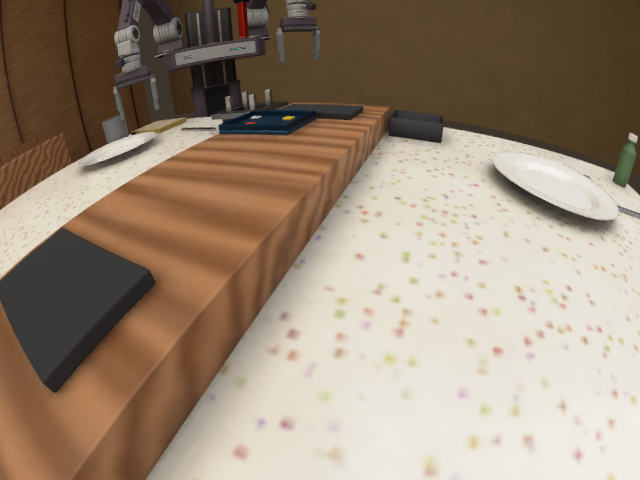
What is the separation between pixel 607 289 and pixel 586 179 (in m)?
0.340

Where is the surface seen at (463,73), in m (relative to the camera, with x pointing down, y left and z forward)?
(-2.775, -2.392, 3.821)

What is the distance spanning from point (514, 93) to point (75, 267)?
5.486 m

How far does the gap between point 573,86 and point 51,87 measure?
796.4 centimetres

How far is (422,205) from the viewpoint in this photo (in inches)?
13.58

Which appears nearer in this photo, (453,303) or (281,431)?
(281,431)

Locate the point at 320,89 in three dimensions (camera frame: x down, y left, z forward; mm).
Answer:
(-2847, -9, 4934)

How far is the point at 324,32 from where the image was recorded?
13.908 ft

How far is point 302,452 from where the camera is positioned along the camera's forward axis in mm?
130

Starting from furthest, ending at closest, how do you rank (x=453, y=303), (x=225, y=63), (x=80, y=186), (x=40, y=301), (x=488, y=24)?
(x=488, y=24), (x=225, y=63), (x=80, y=186), (x=453, y=303), (x=40, y=301)

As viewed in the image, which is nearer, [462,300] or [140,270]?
[140,270]

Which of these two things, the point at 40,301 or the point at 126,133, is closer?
the point at 40,301

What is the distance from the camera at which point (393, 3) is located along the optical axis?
353.3cm

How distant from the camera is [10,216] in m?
0.426

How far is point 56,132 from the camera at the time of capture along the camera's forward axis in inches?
101.05

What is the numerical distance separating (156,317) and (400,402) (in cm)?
15.4

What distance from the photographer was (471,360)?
0.170 metres

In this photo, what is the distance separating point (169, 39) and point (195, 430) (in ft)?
4.265

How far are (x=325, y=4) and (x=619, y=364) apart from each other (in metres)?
5.704

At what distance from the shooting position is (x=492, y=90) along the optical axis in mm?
3771

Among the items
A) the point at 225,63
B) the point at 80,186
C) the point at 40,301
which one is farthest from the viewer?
the point at 225,63

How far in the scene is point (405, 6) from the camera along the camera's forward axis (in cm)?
349.8

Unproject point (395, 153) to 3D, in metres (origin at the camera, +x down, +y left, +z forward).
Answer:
(-0.161, -0.140, 0.506)
